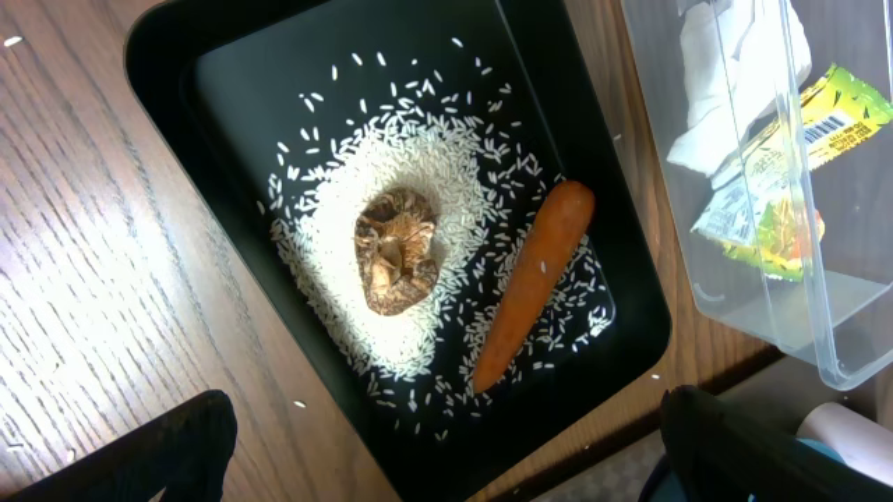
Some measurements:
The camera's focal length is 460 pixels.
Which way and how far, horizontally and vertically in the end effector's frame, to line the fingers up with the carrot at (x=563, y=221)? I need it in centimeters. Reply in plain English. The sideways and vertical offset from the gripper's axis to the carrot at (x=563, y=221) is 6.3 cm to the right and 2.3 cm down.
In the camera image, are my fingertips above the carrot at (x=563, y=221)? No.
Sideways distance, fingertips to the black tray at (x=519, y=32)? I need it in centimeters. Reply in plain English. To be in line with the black tray at (x=519, y=32), the fingertips should slide 3.9 cm to the right.
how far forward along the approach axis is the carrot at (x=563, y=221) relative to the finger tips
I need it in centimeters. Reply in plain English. In the gripper's forward direction, the gap from the tips to the carrot at (x=563, y=221) measures 16.3 cm.
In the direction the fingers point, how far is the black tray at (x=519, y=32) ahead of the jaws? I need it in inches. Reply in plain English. In the gripper's forward direction, the gap from the tips to the black tray at (x=519, y=32) measures 8.0 in.
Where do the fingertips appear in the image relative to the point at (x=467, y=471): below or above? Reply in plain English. The fingertips appear above the point at (x=467, y=471) in the image.
